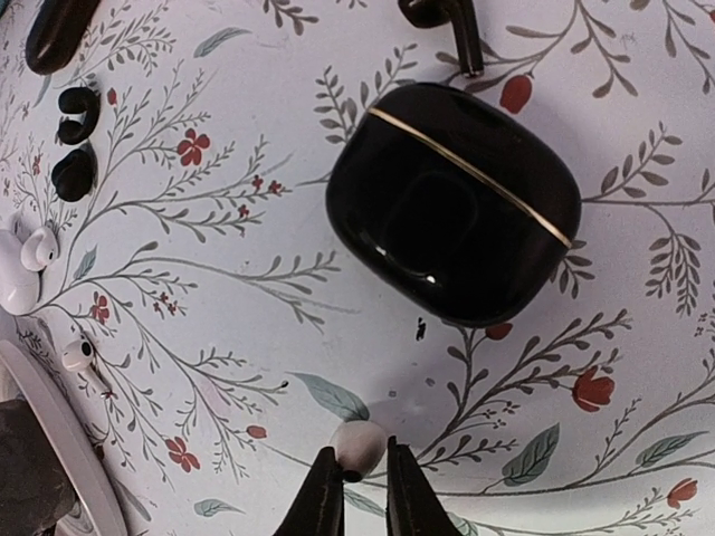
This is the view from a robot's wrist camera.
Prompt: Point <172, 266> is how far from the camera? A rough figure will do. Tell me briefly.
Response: Around 12 cm.

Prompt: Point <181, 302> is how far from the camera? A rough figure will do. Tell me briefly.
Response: Around 12 cm.

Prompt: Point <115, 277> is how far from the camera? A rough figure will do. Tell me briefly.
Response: Around 14 cm.

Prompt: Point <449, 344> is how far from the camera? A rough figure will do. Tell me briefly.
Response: Around 10 cm.

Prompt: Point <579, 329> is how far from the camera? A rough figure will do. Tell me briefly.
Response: Around 8 cm.

